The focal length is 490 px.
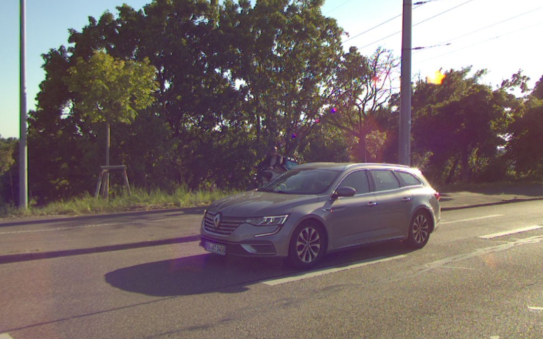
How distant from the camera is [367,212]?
7.70 meters

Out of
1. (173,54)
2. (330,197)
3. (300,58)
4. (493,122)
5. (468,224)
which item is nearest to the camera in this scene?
(330,197)

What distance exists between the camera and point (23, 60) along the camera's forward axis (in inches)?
395

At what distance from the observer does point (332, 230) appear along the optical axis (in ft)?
23.6

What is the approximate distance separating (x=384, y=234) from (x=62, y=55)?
14605 millimetres

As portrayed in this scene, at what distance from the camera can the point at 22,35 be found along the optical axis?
1007 centimetres

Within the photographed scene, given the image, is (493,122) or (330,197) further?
(493,122)

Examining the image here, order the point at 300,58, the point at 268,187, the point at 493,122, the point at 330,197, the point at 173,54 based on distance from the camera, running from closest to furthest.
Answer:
the point at 330,197 < the point at 268,187 < the point at 173,54 < the point at 300,58 < the point at 493,122

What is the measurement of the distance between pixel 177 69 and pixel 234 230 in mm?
14241

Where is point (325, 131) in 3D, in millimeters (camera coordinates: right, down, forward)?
(2672, -1876, 24874)

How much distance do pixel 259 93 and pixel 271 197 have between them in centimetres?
1600

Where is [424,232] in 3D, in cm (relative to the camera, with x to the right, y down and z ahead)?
(267, 106, 874)

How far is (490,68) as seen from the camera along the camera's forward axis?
5036 cm

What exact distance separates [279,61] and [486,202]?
9.47m

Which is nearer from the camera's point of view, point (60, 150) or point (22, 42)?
point (22, 42)

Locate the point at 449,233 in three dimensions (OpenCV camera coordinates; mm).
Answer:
(3625, 1253, 10250)

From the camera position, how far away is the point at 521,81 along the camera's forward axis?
97.3 ft

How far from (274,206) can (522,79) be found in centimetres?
2748

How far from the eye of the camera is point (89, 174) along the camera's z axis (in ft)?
58.1

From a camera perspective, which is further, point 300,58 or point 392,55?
point 300,58

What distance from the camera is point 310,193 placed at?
7.34 m

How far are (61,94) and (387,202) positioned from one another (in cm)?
1306

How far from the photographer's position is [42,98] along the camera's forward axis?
1924 centimetres
